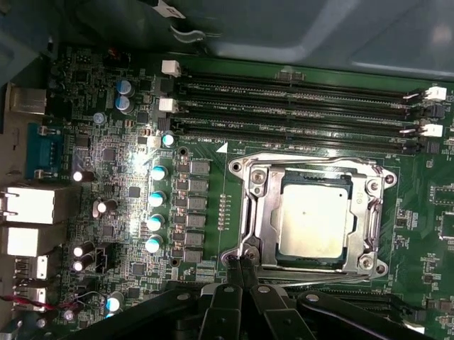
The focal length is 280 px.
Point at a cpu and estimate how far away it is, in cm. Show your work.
Location: (313, 222)
Opposite edges: (309, 257), (314, 185)
Apparent size = √((314 - 309)² + (257 - 185)²) = 72 px
Real size ≈ 4.3 cm
Distance = focal length × real size / apparent size = 280 × 4.3 / 72 = 16.7 cm
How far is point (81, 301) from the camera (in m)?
0.156
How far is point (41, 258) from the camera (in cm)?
15.2
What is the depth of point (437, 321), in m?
0.179
